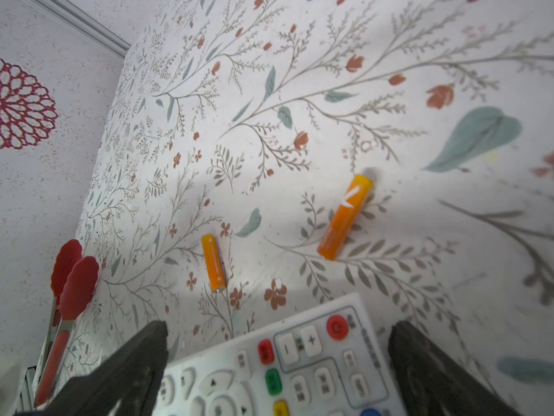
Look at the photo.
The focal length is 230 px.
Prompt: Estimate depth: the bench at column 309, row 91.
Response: approx. 16.0 cm

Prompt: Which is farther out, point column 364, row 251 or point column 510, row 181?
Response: point column 364, row 251

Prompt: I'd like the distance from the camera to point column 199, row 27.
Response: approx. 31.0 cm

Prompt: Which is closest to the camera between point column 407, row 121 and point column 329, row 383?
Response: point column 329, row 383

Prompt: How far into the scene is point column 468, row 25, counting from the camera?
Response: approx. 10.5 cm

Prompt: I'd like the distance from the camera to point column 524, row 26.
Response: approx. 9.2 cm

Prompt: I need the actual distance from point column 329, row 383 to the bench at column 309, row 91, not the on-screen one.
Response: approx. 15.5 cm

